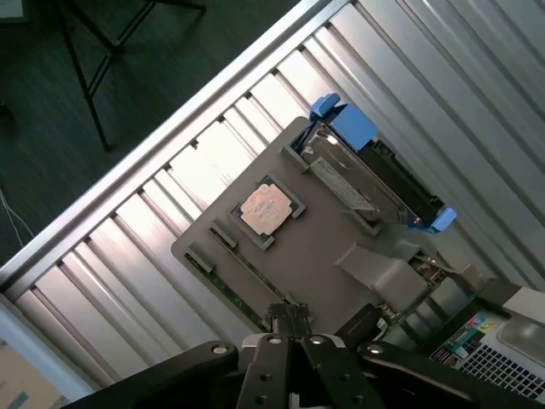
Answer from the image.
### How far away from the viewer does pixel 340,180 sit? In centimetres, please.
Maybe 28.3 centimetres.

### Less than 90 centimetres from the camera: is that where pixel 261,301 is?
yes

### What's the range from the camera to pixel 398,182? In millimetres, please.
Close to 220 millimetres.

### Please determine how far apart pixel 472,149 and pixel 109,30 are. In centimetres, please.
That's roughly 125.4 centimetres.

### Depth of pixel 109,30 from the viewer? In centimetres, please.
Its depth is about 116.6 centimetres.

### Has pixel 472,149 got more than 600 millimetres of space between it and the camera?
no

